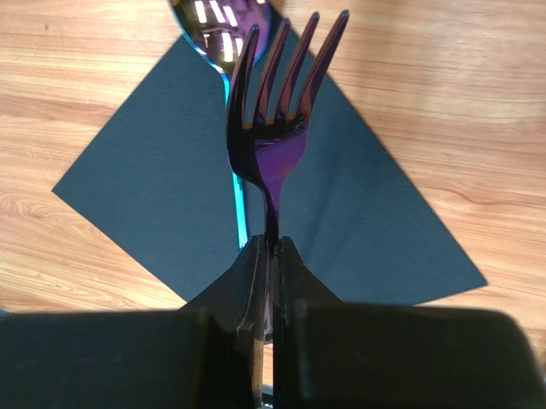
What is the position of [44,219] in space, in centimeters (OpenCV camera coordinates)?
(-17.5, 1.2, 27.7)

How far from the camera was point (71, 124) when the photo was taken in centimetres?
21.0

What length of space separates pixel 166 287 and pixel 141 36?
0.628 feet

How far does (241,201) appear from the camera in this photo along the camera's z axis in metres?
0.21

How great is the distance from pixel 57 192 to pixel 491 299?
11.18 inches

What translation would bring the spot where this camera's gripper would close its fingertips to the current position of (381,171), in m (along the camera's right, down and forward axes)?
(0.055, -0.033, 0.027)

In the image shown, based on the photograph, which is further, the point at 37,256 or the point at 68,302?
the point at 68,302

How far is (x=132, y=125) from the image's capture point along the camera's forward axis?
0.20 metres

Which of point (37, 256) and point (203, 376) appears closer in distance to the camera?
point (203, 376)

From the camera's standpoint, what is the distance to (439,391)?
0.03 meters

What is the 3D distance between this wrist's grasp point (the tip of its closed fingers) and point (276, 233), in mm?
21

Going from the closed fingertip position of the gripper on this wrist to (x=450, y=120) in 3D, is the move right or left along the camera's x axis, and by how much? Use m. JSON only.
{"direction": "right", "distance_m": 0.078}

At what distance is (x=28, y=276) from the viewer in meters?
0.34

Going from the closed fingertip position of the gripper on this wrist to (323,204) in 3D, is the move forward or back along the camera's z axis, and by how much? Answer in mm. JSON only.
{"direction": "forward", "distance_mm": 50}

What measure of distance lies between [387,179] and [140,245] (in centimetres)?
17.8

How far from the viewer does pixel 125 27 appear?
0.17m

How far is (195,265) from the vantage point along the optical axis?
0.858 feet

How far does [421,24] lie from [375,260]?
0.417 ft

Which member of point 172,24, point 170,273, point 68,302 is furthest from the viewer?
point 68,302

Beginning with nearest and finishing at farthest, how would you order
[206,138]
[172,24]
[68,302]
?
[172,24], [206,138], [68,302]

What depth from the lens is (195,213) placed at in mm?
229

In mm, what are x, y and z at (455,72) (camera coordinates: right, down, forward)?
(71, -51, 143)

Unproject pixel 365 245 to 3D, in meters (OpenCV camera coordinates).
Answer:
(0.052, 0.023, 0.209)

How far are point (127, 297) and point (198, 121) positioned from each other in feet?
0.66

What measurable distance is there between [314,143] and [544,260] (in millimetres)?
131

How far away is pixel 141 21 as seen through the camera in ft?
0.53

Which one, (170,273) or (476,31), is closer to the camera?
(476,31)
